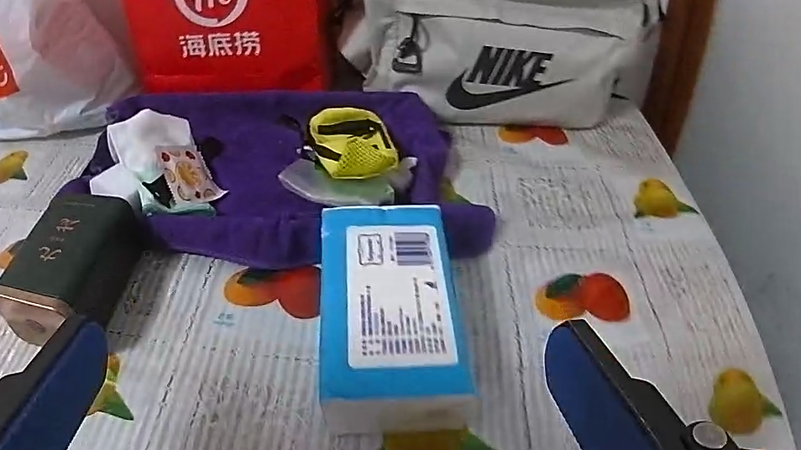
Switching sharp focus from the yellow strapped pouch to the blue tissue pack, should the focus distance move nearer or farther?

Nearer

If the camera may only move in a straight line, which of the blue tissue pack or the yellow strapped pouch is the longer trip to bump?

The yellow strapped pouch

